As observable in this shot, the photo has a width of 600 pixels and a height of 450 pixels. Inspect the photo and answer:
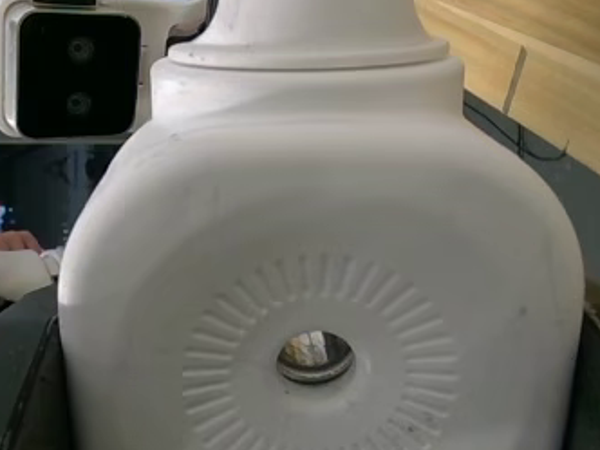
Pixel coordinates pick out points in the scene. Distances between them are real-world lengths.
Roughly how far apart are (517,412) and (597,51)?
0.38 m

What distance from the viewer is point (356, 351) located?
0.08 metres

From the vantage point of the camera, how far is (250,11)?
7.3 centimetres

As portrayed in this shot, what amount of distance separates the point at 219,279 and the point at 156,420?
18 millimetres

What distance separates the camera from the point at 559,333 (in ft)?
0.25

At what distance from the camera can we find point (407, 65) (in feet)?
0.25

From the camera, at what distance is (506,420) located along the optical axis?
0.08m

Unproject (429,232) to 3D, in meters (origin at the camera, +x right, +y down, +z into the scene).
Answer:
(0.013, 0.001, 0.072)

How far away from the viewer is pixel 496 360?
0.08 metres

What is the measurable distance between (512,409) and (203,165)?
4.3 cm

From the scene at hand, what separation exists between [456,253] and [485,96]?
0.48 metres

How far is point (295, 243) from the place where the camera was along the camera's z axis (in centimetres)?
7.1

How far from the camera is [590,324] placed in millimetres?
79

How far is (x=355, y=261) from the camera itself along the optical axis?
0.07m

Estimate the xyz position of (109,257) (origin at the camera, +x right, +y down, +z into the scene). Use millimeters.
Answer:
(-19, 3, 69)

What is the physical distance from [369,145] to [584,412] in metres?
0.04

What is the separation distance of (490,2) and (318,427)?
19.74 inches

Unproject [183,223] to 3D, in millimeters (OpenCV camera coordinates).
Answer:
(-11, 0, 69)
